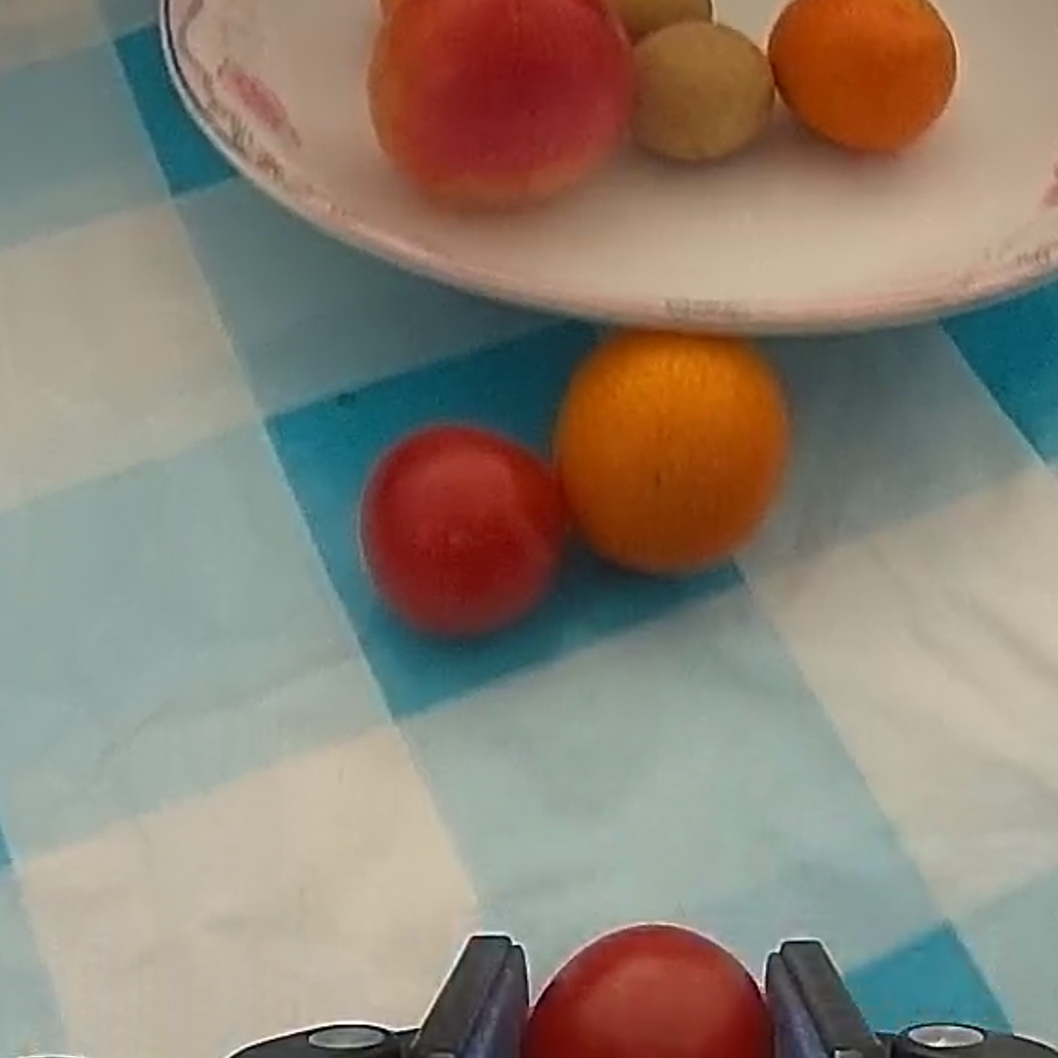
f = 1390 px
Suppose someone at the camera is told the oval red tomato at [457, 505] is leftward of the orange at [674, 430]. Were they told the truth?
Yes

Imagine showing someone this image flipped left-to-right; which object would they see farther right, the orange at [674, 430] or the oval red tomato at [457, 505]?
The oval red tomato

